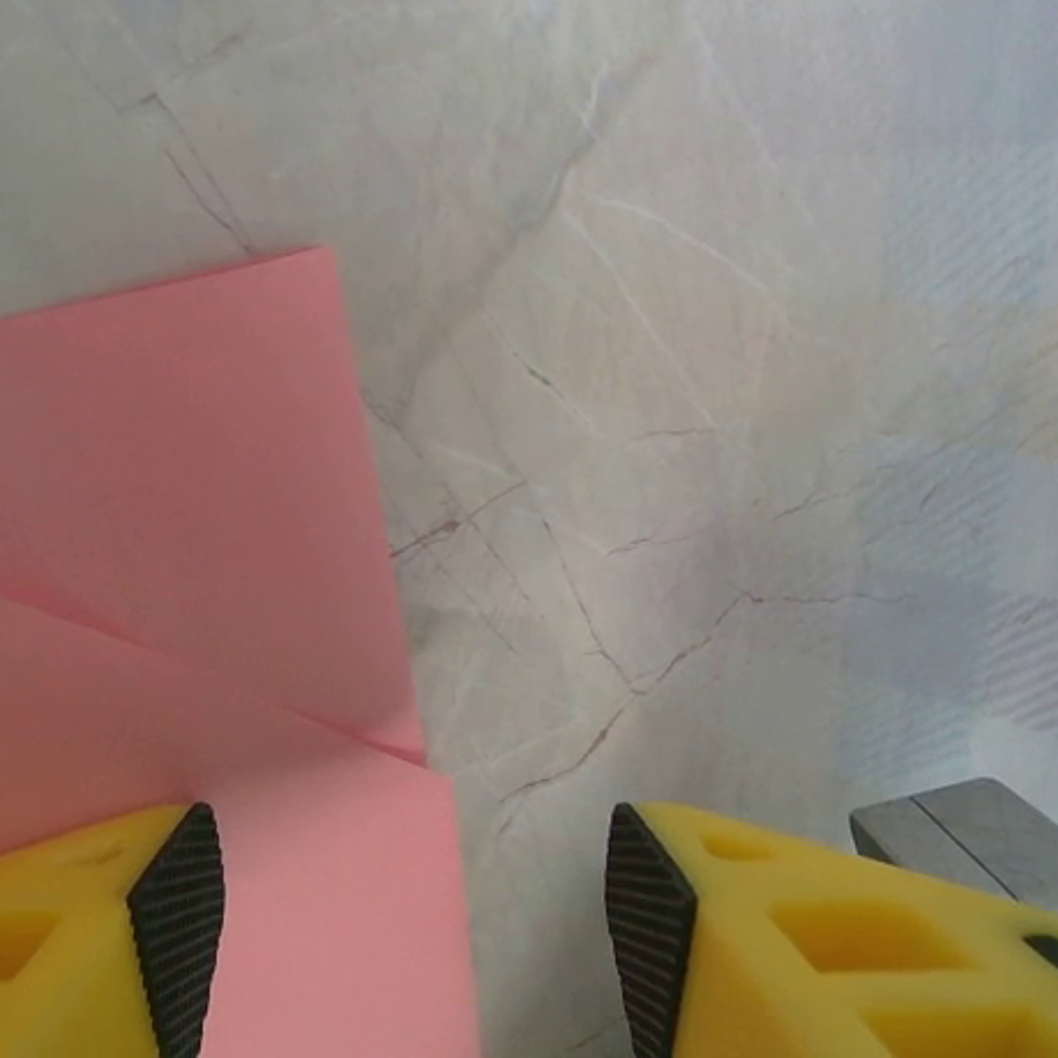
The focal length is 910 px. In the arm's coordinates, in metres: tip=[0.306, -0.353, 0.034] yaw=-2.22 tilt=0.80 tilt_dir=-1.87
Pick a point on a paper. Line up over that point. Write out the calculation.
Paper: pixel (21, 552)
Where the gripper would land: (309, 792)
Gap right in the image ≈ -0.030 m
Gap up in the image ≈ 0.035 m
Image right, in the arm's axes = (cos(yaw), sin(yaw)) = (cos(-2.22), sin(-2.22)) = (-0.605, -0.797)
Image up, in the arm's axes = (-sin(yaw), cos(yaw)) = (0.797, -0.605)
Move = gap right × image right + gap up × image up = -0.030 × (-0.605, -0.797) + 0.035 × (0.797, -0.605) = (0.046, 0.003) m
Goal = tip + move = (0.306, -0.353) + (0.046, 0.003) = (0.352, -0.350) m
Length of the move = √(0.046² + 0.003²) = 0.046 m
Lined up before the move (within 0.02 m)? 0.046 ≥ 0.02, so no
